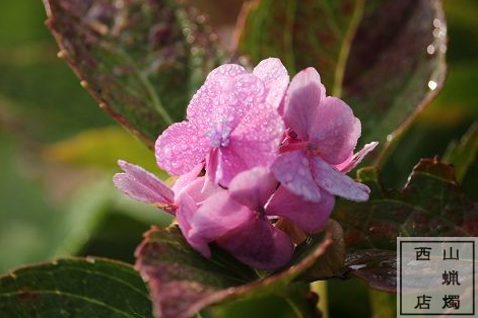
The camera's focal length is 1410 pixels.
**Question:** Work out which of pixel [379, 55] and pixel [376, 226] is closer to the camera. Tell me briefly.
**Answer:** It looks like pixel [376, 226] is nearer.

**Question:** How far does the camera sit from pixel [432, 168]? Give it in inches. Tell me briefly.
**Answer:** Roughly 15.1 inches.

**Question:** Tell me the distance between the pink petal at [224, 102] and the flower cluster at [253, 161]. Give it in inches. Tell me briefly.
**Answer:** Approximately 0.8 inches.

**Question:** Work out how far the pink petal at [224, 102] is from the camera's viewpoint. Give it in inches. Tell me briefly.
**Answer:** I'd say 14.1 inches.

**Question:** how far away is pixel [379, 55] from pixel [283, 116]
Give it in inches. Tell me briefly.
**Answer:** That's roughly 4.1 inches.

